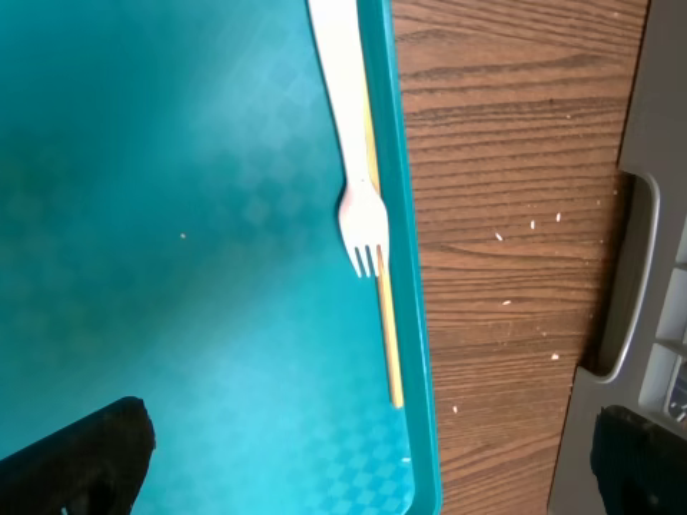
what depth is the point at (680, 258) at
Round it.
26 cm
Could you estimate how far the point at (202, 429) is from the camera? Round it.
28 cm
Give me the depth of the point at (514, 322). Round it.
32 cm
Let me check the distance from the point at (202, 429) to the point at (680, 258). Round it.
30 cm
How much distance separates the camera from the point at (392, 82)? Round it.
22 cm
